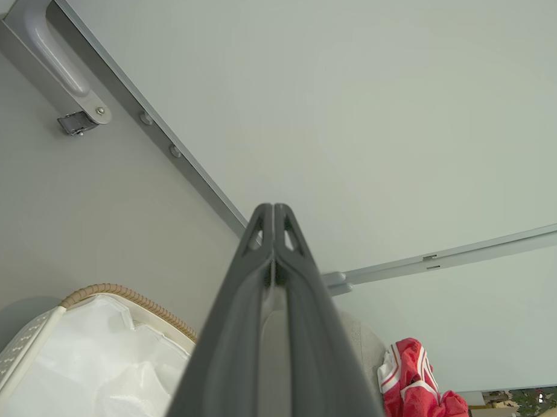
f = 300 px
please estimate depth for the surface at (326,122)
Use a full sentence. The surface at (326,122) lies at roughly 0.596 metres from the camera.
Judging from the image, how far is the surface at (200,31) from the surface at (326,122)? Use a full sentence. In the real scene, the surface at (200,31) and the surface at (326,122) are separated by 0.292 metres, point to point.
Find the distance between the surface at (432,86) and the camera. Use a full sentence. Relative to the camera, the surface at (432,86) sits at a depth of 0.524 metres.
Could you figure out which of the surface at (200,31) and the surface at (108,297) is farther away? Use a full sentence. Between the surface at (200,31) and the surface at (108,297), the greater distance from the camera belongs to the surface at (200,31).
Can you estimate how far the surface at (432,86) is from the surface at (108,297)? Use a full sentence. The distance from the surface at (108,297) to the surface at (432,86) is 0.614 metres.
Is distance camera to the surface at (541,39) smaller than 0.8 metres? Yes.
